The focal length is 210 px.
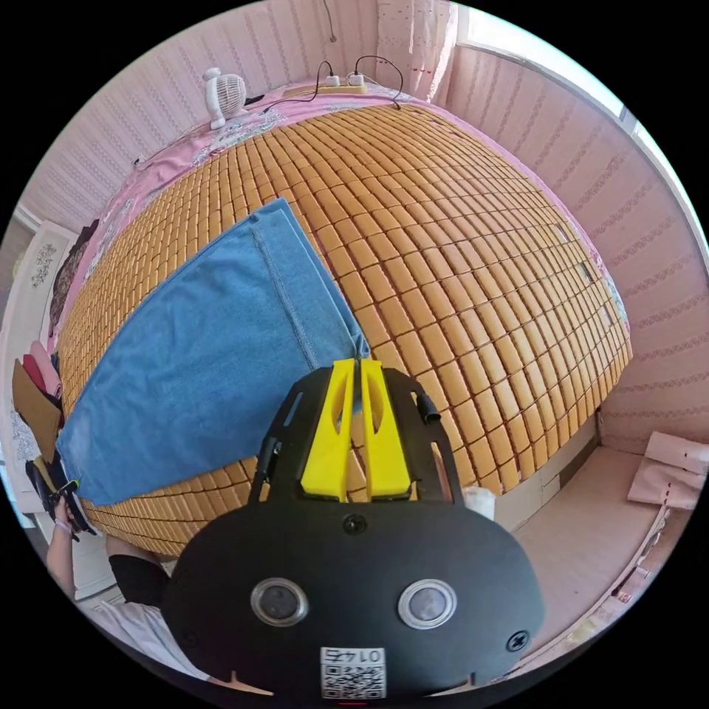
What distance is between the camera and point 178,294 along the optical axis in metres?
0.201

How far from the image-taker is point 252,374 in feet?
0.585

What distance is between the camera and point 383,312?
0.616 feet

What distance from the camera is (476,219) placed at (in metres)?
0.205

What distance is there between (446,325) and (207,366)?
0.241 metres

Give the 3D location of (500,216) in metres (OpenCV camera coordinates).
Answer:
(0.207, -0.205, 0.205)

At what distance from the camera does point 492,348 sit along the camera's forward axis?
177 mm

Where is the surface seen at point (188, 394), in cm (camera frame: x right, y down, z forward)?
(-17.8, 3.6, 18.0)

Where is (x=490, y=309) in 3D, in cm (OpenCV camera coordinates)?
(14.2, -5.3, 18.3)

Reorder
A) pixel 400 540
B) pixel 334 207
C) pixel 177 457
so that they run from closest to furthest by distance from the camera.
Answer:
pixel 400 540
pixel 177 457
pixel 334 207

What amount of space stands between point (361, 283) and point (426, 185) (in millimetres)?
197

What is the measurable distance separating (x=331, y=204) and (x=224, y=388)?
248 millimetres

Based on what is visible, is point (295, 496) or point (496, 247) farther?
point (496, 247)

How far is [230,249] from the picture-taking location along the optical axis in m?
0.203

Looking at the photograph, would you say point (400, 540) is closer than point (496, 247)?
Yes

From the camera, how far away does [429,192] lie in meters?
0.216

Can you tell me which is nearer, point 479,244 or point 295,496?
point 295,496

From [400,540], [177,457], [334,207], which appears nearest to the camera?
[400,540]

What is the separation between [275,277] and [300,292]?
3.6 centimetres

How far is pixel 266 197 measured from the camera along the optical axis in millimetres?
231

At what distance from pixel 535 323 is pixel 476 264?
0.096 metres

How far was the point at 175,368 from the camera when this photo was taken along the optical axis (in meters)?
0.184

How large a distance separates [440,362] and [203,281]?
27.7cm
